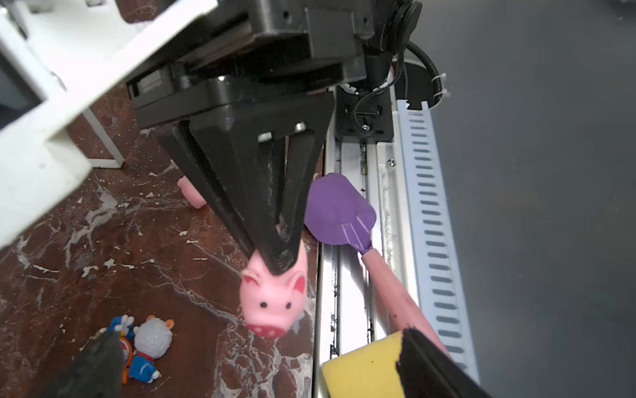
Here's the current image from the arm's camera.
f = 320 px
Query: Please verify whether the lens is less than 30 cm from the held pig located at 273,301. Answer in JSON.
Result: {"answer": true}
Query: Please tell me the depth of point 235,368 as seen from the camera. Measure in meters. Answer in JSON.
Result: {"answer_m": 0.286}
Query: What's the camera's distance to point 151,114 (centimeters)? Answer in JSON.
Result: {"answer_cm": 12.6}
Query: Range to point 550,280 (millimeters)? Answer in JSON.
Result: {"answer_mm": 344}
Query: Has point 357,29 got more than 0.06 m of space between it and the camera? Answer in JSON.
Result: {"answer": true}
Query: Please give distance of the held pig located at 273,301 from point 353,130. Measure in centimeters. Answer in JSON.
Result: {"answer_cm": 29.5}
